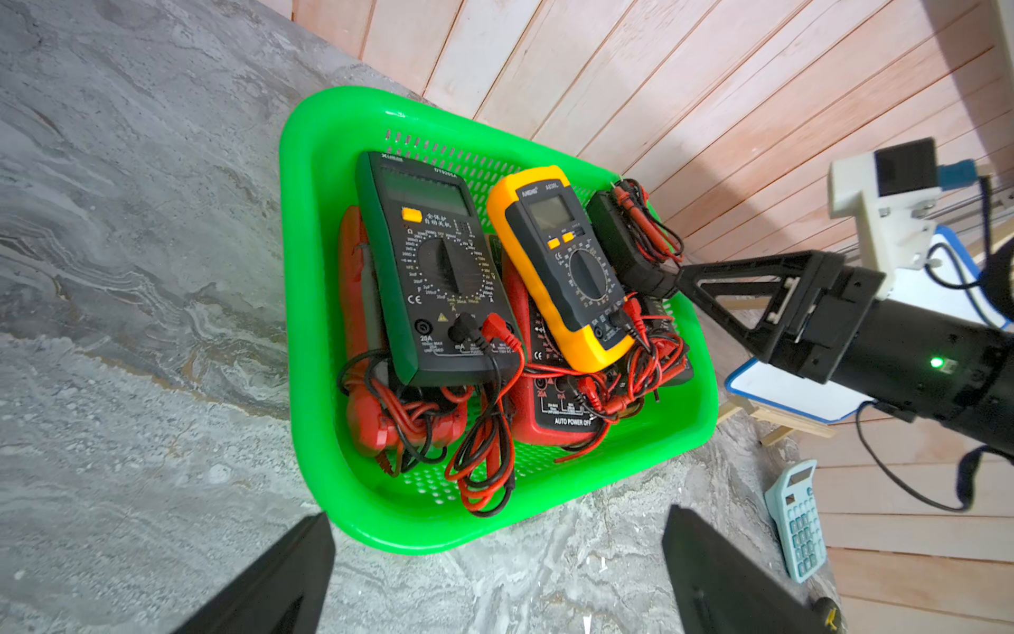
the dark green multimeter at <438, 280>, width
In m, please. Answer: 0.078 m
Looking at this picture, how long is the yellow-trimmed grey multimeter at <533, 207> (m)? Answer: 0.136 m
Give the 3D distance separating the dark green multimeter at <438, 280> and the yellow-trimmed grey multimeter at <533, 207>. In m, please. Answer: 0.082 m
